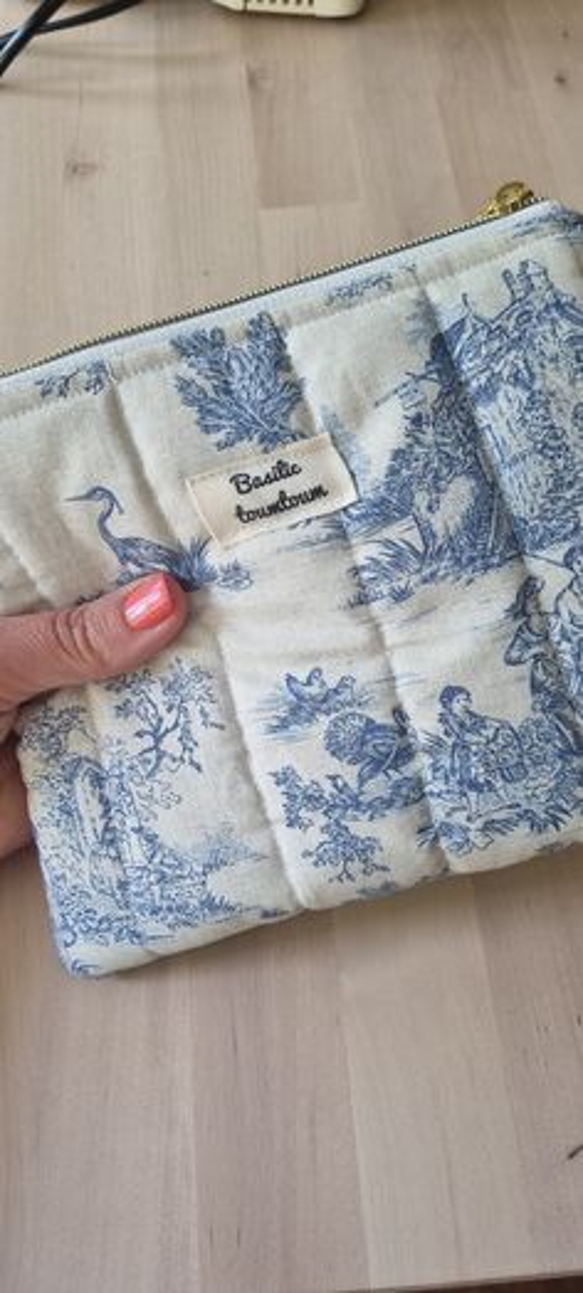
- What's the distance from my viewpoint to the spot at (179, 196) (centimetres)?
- 52.5 cm.
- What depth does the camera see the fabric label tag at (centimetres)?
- 40.8 cm.
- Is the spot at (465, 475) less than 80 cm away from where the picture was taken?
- Yes.
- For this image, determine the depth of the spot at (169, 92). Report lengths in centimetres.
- 54.3 cm.
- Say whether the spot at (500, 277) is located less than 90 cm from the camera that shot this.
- Yes.
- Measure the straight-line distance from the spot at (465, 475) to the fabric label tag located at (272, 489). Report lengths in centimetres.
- 4.5 cm.
